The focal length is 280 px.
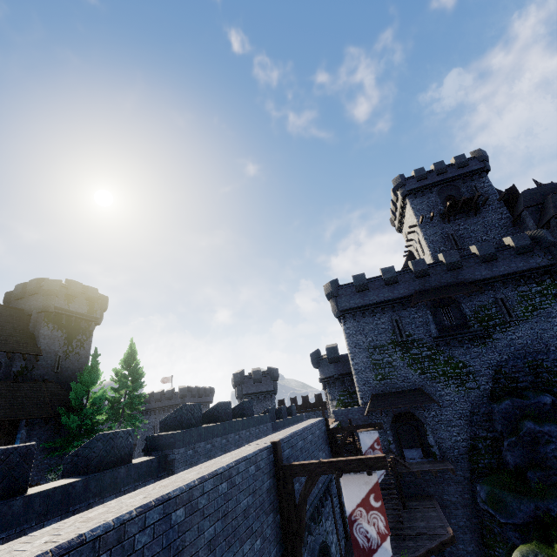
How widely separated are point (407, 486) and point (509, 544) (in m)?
6.85

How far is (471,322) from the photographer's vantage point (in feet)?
84.1

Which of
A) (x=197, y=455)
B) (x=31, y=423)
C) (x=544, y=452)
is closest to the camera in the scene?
(x=197, y=455)

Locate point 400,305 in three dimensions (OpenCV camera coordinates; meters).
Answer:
(12.43, 2.70, 28.31)

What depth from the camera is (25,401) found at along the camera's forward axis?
24.4 m

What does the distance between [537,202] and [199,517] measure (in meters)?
40.6

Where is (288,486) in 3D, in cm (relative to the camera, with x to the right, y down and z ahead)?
(30, 620, 829)

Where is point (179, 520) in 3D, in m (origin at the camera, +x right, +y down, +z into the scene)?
(-1.63, 3.99, 4.58)

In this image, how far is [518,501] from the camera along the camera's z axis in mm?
17281

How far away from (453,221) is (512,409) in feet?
74.4

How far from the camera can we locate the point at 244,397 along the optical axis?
41.1 meters

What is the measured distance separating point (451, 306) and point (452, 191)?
1815cm

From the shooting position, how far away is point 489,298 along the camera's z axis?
26031 millimetres

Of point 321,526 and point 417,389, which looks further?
point 417,389

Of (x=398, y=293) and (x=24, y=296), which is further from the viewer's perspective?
(x=24, y=296)

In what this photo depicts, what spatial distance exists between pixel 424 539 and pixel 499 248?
24669 mm

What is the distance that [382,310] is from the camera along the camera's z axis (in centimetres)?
2861

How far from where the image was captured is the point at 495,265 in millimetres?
26469

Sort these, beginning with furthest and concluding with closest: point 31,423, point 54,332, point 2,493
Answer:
point 54,332, point 31,423, point 2,493

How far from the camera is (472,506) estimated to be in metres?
21.3

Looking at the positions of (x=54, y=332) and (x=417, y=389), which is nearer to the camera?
(x=417, y=389)

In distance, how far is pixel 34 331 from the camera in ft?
97.8

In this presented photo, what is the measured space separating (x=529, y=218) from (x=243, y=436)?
36161 millimetres
